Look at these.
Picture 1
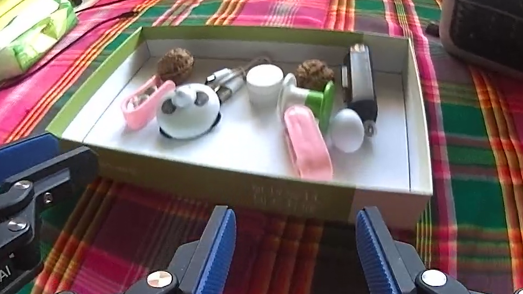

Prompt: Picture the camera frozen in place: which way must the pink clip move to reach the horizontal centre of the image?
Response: right

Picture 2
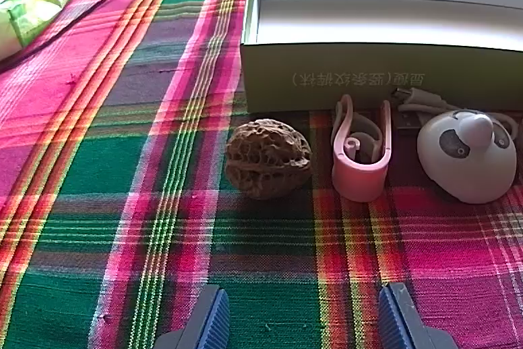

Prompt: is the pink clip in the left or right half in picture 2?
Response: right

